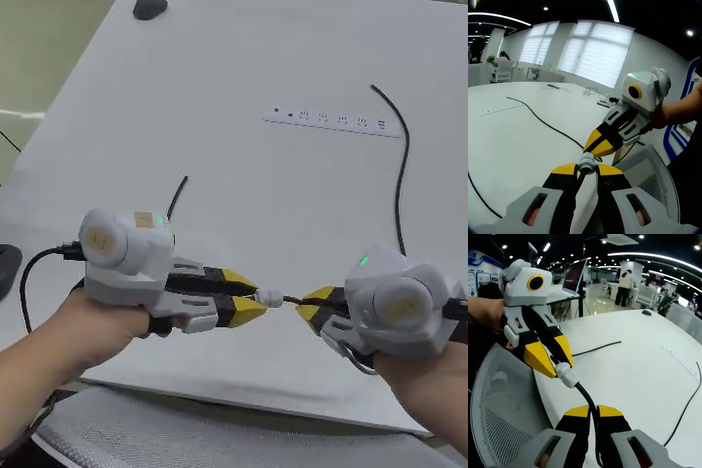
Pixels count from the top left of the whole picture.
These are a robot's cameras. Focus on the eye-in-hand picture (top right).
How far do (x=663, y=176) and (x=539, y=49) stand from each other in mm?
4239

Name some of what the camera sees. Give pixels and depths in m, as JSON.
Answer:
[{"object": "gland", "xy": [585, 162], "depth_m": 0.108}]

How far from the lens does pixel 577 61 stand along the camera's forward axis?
8.305ft

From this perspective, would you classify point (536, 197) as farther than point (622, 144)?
No

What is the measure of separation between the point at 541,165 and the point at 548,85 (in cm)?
119.6

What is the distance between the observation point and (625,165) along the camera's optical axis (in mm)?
317

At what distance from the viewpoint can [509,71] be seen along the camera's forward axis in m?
2.073

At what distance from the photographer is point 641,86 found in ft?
0.444

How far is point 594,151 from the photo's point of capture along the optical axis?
171 millimetres

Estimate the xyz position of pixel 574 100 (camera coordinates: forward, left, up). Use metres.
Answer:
(1.010, 0.099, 0.162)

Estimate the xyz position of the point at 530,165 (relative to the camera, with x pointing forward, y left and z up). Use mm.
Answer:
(244, 158, -141)

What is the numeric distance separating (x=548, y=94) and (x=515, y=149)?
0.713 meters

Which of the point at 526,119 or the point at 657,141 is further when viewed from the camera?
the point at 657,141

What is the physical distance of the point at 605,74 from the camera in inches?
92.20

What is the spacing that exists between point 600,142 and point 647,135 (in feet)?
8.129

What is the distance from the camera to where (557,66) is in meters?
2.784

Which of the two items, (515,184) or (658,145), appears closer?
(515,184)

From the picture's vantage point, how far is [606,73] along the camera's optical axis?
232.2 centimetres
